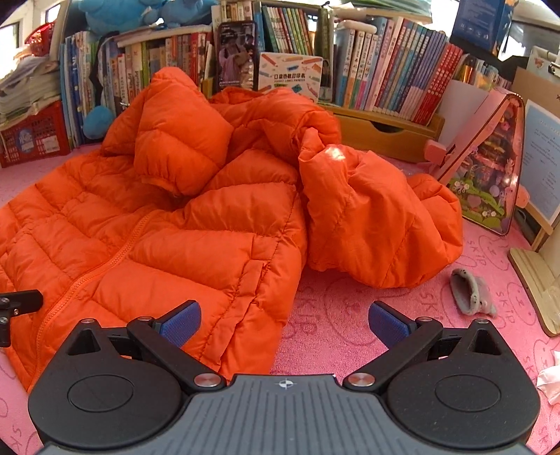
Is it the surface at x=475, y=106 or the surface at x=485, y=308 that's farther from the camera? The surface at x=475, y=106
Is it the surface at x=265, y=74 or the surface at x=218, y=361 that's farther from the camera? The surface at x=265, y=74
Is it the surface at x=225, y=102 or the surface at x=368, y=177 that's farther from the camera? The surface at x=225, y=102
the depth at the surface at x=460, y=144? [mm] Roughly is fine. 351 mm
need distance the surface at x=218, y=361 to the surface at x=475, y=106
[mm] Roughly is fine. 552 mm
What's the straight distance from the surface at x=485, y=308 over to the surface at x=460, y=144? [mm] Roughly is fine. 274 mm
